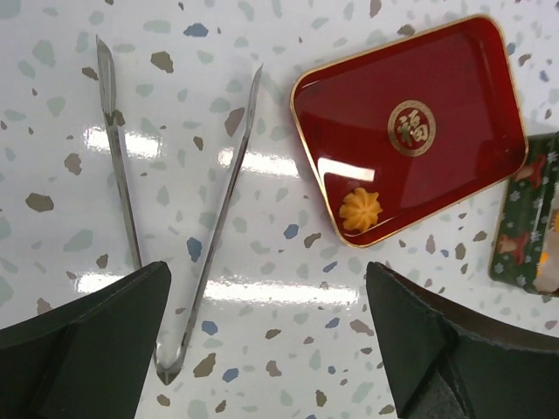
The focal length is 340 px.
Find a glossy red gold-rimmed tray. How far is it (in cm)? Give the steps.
Location: (408, 124)
Endpoints: (387, 45), (442, 208)
Span in the image = sqrt((442 - 387)^2 + (208 - 45)^2) = 172 px
Real span: about 16.6 cm
Distance = focal length * real span / span in the image = 340 * 16.6 / 172 = 32.8 cm
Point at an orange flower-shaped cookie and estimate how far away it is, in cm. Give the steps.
Location: (360, 209)
Endpoints: (354, 228), (366, 192)
Span in the image = sqrt((366 - 354)^2 + (228 - 192)^2) = 38 px
Real span: about 3.7 cm
Distance = focal length * real span / span in the image = 340 * 3.7 / 38 = 33.1 cm
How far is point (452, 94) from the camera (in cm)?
35.1
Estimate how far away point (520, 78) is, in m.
0.376
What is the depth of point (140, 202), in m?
0.281
